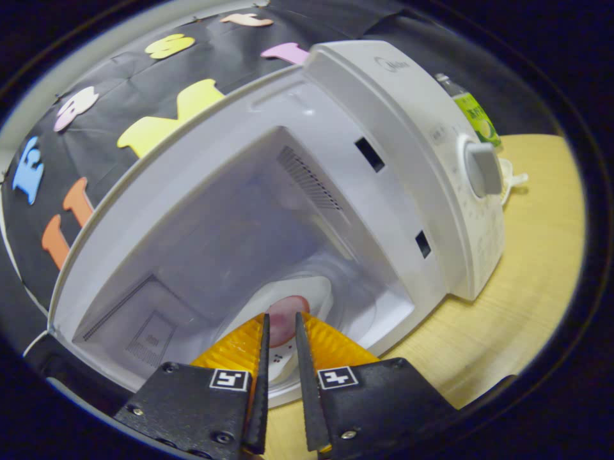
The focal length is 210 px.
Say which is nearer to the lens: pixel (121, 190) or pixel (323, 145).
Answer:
That would be pixel (121, 190).
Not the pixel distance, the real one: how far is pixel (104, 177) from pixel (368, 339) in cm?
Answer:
It's about 66.6 cm.
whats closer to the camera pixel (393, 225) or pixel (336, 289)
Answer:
Pixel (393, 225), it seems.
